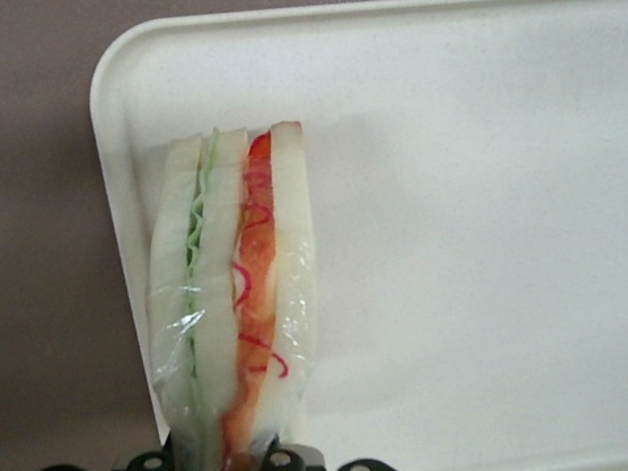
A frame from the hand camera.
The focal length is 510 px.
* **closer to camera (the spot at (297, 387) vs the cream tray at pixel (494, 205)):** The spot at (297, 387).
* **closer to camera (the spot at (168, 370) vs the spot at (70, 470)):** The spot at (70, 470).
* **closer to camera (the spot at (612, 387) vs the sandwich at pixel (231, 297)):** The sandwich at pixel (231, 297).
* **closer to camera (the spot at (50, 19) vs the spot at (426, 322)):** The spot at (50, 19).
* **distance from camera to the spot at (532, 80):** 23.3 centimeters.
